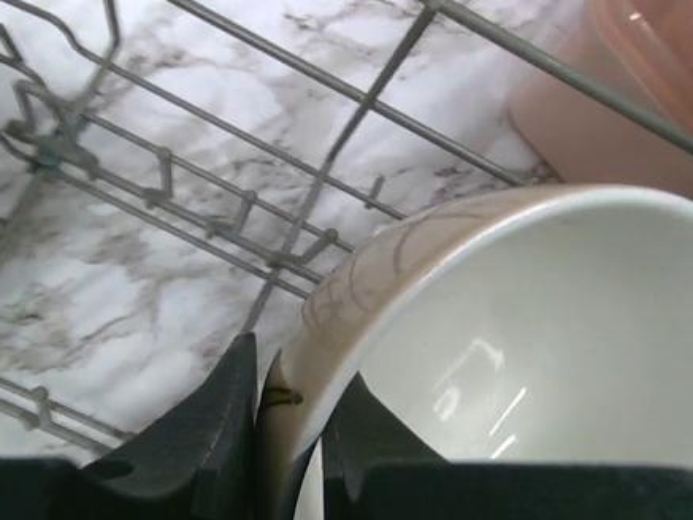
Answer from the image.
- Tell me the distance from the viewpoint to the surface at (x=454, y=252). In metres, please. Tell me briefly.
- 0.104 m.
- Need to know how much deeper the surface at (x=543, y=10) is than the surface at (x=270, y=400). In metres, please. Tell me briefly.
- 0.276 m more distance.
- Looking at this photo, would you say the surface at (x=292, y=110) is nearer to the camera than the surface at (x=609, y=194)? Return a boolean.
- false
